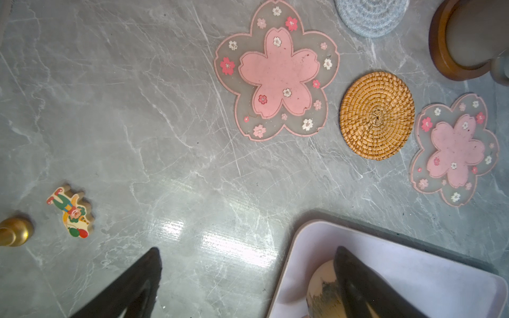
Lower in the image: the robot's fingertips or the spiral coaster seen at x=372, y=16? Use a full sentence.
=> The robot's fingertips are lower in the image.
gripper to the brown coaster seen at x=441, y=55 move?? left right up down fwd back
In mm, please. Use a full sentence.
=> The end effector reaches the brown coaster seen at x=441, y=55 with its fingertips after moving 255 millimetres right, 94 millimetres up and 205 millimetres forward.
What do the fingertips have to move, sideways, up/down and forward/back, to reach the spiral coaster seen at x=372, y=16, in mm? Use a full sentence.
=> My fingers reach the spiral coaster seen at x=372, y=16 once I move 154 millimetres right, 133 millimetres up and 209 millimetres forward.
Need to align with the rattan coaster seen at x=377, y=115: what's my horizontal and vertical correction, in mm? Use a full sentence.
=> For a straight-on approach to the rattan coaster seen at x=377, y=115, shift the end effector 170 millimetres right and 27 millimetres up.
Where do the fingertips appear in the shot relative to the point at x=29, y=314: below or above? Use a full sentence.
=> In the shot, the fingertips are above the point at x=29, y=314.
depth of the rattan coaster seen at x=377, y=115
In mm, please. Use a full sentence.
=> The rattan coaster seen at x=377, y=115 appears at a camera distance of 236 millimetres.
